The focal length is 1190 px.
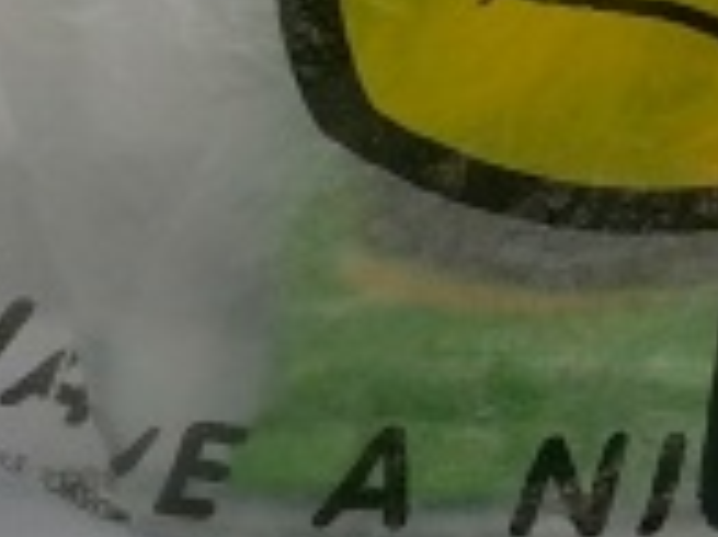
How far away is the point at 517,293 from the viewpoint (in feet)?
0.535

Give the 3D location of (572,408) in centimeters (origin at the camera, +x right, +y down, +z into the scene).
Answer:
(2.8, 1.9, 17.0)

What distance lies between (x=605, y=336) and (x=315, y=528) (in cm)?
4.7

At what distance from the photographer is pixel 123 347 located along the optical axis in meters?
0.161

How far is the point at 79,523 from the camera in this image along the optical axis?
16.3 cm

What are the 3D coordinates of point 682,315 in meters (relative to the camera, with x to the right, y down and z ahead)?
(0.042, 0.006, 0.169)

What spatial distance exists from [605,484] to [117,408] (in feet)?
0.224

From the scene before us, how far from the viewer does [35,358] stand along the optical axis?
0.523 feet

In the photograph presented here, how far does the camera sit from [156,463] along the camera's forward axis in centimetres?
16.2

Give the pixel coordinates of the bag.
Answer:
(150,134)

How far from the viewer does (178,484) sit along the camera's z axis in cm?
16.3

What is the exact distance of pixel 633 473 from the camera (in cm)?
17.3

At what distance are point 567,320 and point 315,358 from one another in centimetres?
3.4

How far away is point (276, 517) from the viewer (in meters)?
0.165
